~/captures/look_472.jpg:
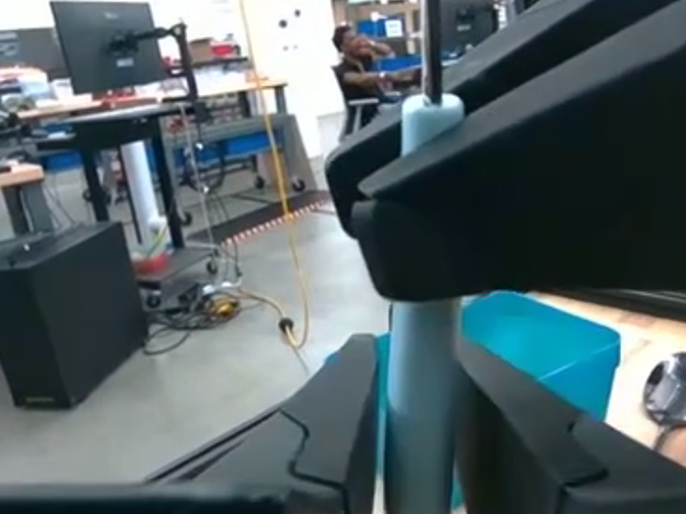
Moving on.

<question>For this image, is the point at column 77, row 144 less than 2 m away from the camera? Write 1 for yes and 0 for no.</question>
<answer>0</answer>
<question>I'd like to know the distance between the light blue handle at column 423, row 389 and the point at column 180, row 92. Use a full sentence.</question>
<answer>The light blue handle at column 423, row 389 and the point at column 180, row 92 sit about 3.63 m from each other.</answer>
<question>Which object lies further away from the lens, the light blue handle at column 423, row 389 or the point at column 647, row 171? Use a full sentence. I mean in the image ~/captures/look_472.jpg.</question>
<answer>Depth comparison of the light blue handle at column 423, row 389 and the point at column 647, row 171: the farther is the light blue handle at column 423, row 389.</answer>
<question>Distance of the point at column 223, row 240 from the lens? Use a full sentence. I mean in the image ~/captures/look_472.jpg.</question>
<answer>The z-distance from the camera to the point at column 223, row 240 is 3.94 m.</answer>
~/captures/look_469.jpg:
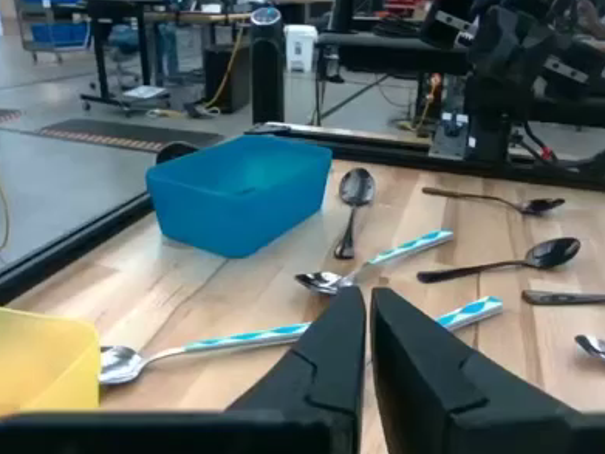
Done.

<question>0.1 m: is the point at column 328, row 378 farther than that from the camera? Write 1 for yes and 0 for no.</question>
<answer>0</answer>
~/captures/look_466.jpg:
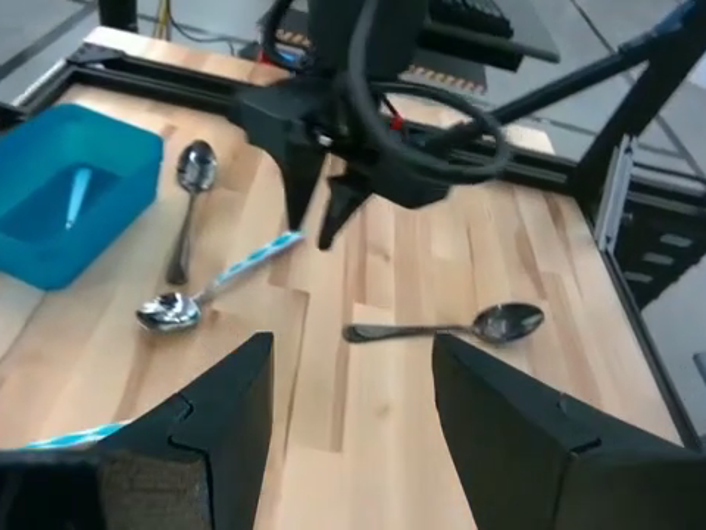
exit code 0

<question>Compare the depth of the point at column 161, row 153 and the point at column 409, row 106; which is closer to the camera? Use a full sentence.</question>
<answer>The nearer to the camera, of the point at column 161, row 153 and the point at column 409, row 106, is the point at column 161, row 153.</answer>
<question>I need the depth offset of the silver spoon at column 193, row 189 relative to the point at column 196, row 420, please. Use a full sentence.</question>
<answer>The silver spoon at column 193, row 189 is more remote from the camera than the point at column 196, row 420 by 0.46 m.</answer>
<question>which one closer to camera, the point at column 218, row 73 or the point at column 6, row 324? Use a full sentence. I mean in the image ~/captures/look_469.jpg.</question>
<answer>Between the point at column 218, row 73 and the point at column 6, row 324, the one closer to the camera is the point at column 6, row 324.</answer>
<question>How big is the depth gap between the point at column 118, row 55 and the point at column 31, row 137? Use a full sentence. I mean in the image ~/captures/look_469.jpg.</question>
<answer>Along the optical axis, the point at column 118, row 55 lies beyond the point at column 31, row 137 by 1.10 m.</answer>
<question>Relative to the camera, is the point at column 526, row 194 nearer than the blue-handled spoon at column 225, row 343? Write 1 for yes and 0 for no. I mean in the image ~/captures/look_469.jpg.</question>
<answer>0</answer>
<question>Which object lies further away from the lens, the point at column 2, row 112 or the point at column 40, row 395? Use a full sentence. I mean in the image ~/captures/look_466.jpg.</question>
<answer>Comparing how far the point at column 2, row 112 and the point at column 40, row 395 are from the camera, the farther is the point at column 2, row 112.</answer>
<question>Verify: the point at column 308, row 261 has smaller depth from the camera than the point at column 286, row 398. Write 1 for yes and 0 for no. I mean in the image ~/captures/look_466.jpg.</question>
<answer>0</answer>
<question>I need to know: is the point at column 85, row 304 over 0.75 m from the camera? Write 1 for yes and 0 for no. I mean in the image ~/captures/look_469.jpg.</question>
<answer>0</answer>
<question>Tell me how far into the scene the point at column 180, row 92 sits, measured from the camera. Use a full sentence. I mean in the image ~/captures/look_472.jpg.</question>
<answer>Looking through the camera, the point at column 180, row 92 is about 3.46 m away.</answer>
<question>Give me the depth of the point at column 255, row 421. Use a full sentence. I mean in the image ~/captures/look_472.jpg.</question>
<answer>The depth at the point at column 255, row 421 is 0.47 m.</answer>
